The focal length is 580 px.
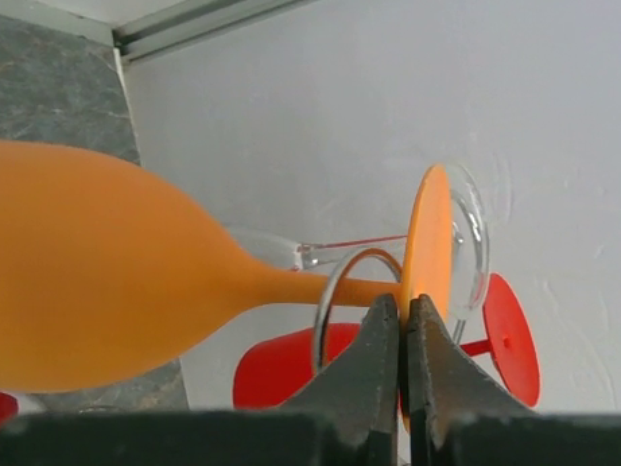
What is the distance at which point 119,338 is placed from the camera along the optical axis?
0.169 metres

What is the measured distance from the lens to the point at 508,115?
0.460 meters

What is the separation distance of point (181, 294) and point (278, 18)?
1.449 ft

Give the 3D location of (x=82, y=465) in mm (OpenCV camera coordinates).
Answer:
(-13, 13, 35)

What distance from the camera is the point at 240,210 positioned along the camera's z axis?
1.922ft

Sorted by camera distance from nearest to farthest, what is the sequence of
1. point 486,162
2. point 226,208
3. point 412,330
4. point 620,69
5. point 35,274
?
point 412,330 → point 35,274 → point 620,69 → point 486,162 → point 226,208

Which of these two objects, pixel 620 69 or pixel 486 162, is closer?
pixel 620 69

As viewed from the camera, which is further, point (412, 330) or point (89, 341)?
point (89, 341)

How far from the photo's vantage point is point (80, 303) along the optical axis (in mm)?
166

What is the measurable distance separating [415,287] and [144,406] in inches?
17.50

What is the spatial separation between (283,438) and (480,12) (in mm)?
494

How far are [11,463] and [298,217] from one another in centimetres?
52.2

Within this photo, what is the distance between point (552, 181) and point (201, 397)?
38.6 cm

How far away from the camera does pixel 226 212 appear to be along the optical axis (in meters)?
0.593

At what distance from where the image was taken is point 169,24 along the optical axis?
0.583m

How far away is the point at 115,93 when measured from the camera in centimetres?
56.5

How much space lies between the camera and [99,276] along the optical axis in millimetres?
166

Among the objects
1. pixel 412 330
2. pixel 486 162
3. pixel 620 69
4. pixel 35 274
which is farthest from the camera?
pixel 486 162

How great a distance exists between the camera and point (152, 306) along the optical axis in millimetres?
168

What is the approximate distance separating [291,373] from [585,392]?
0.841 feet

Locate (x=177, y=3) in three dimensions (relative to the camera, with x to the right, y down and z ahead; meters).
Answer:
(-0.119, -0.211, 0.564)

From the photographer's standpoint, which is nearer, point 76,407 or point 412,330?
point 412,330

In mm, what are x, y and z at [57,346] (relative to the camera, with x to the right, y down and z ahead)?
(-66, 30, 168)
